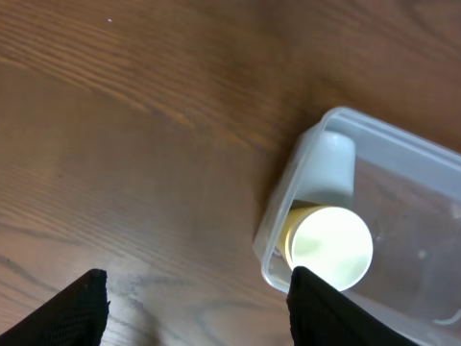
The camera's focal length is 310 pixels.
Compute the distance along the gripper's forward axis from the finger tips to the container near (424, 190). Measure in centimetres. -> Around 27.6 cm
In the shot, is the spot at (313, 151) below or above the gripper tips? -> Above
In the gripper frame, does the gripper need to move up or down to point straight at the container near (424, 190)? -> Down
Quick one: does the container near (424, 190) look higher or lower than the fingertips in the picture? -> Higher
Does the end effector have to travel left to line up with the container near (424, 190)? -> No
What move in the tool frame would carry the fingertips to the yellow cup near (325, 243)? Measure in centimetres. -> 12.4 cm right, 11.3 cm down, 16.0 cm forward
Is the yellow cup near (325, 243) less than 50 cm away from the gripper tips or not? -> Yes
